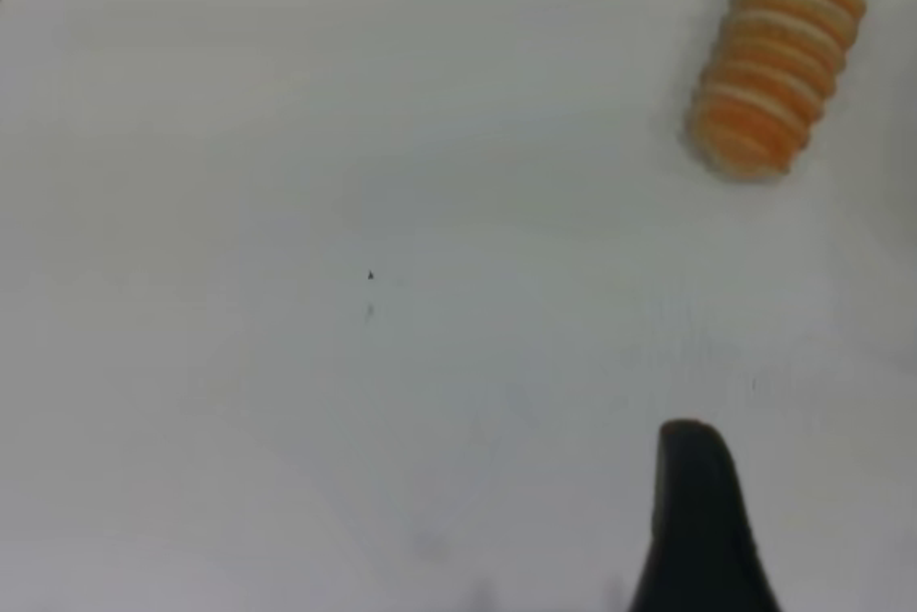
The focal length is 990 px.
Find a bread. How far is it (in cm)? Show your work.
Position in the image: (798, 4)
Opposite edges: (723, 24), (840, 72)
Size in pixels = sqrt((840 - 723)^2 + (72 - 24)^2) = 126 px
Physical size: about 6.2 cm
Distance from the camera = focal length * physical size / size in pixels = 990 * 6.2 / 126 = 48.7 cm
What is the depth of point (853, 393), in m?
0.463
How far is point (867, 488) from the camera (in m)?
0.449
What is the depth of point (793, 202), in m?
0.495
